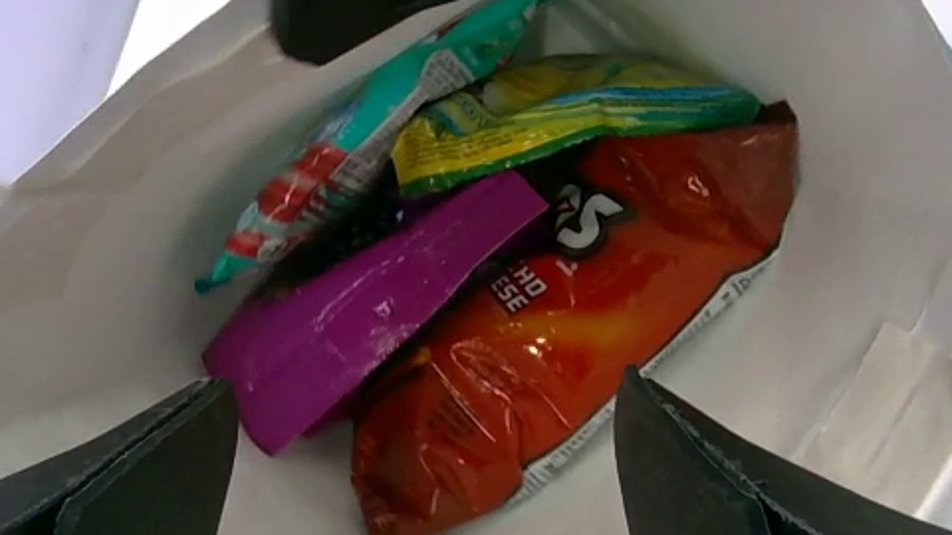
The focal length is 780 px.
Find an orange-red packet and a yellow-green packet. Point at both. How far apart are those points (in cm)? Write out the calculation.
Orange-red packet: pixel (588, 339), depth ≈ 27.1 cm
Yellow-green packet: pixel (578, 102), depth ≈ 25.5 cm
Gap in the image plane ≈ 7.9 cm
Depth gap = 27.1 - 25.5 = 1.6 cm
Distance = √(gap in the image plane² + depth gap²) = √(7.9² + 1.6²) = 8.1 cm
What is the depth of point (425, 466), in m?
0.278
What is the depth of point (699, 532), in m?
0.106
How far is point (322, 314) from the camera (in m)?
0.262
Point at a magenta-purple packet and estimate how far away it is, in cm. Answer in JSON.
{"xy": [371, 310], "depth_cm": 26.1}
